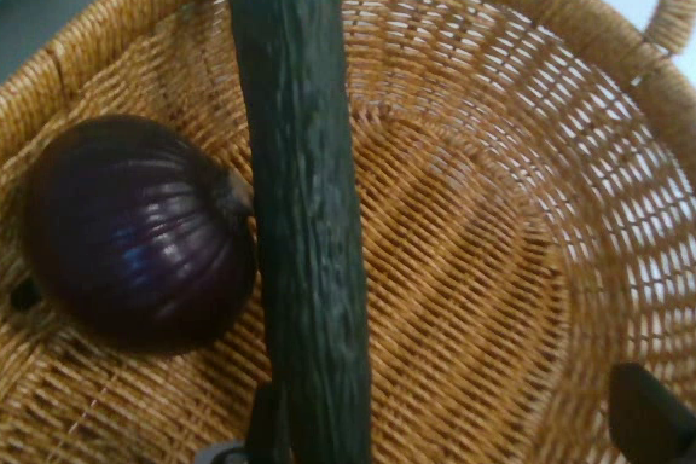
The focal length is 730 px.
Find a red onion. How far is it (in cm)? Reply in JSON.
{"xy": [135, 233], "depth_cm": 21.9}
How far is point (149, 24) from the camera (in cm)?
27.5
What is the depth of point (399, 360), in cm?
29.6
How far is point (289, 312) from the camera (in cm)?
22.1
